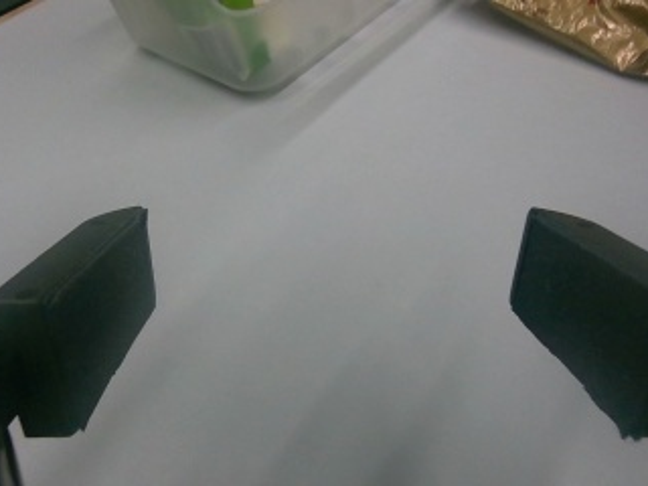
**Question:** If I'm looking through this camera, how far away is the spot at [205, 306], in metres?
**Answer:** 0.168

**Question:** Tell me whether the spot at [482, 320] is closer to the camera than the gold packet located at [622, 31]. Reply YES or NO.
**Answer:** YES

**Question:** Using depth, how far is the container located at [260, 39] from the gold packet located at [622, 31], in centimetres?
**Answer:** 18.5

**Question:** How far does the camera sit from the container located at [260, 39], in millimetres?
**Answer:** 221

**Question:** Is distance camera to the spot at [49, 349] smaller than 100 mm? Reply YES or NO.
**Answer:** YES

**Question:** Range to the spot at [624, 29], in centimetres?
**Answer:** 23.0

